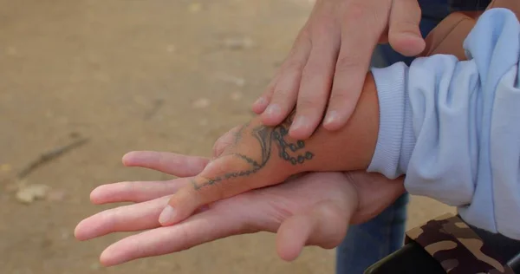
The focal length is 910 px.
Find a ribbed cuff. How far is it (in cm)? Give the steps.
Pixel: (392, 120)
Edge pixels: (390, 178), (393, 64)
Size in the image = sqrt((393 - 390)^2 + (178 - 64)^2) = 114 px
Actual size: about 8.0 cm
Depth = focal length * actual size / size in the image = 910 * 8.0 / 114 = 63.9 cm
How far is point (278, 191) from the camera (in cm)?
66.5
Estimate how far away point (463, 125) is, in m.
0.60
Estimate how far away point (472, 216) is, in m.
0.62
